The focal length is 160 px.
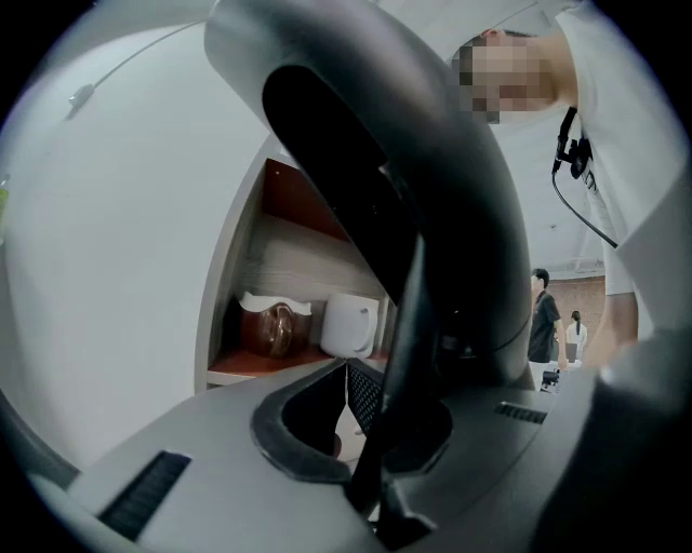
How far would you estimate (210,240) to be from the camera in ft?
0.77

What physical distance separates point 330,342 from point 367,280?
0.17 meters

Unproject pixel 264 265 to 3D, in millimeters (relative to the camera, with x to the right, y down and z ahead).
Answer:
(-140, -22, 263)

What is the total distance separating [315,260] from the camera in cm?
30.9

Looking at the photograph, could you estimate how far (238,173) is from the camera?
0.857 feet

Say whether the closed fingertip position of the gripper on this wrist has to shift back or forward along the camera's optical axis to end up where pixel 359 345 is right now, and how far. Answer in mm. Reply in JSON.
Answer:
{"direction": "forward", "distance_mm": 112}

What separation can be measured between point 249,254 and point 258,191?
0.12 metres

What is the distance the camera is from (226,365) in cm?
13.3

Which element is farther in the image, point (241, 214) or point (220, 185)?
point (220, 185)

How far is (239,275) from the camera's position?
0.21 metres

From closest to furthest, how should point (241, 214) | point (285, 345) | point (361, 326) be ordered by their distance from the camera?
point (241, 214) → point (285, 345) → point (361, 326)

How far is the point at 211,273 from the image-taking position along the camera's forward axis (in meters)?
0.11

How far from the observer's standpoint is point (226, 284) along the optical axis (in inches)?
5.52

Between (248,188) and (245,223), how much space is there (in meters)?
0.04

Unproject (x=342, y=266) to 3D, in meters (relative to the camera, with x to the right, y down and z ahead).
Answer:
(-0.007, -0.024, 0.336)

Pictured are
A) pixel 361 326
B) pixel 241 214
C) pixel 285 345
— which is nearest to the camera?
pixel 241 214

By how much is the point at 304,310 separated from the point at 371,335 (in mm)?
105

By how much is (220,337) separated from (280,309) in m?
0.07

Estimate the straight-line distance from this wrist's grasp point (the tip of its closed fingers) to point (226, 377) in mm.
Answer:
125

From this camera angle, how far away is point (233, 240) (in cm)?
12.4

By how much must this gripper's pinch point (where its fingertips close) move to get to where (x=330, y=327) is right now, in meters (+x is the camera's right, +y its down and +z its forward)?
(-0.031, 0.022, 0.129)

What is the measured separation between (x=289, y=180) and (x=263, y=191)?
0.05 meters

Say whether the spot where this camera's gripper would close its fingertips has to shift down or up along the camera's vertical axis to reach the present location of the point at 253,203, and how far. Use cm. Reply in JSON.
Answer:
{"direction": "up", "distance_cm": 13.8}

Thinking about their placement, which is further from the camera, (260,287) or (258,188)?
(260,287)

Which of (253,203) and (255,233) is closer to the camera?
(253,203)

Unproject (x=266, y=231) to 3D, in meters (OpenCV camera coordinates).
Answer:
(-0.138, -0.081, 0.264)

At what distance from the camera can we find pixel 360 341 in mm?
223
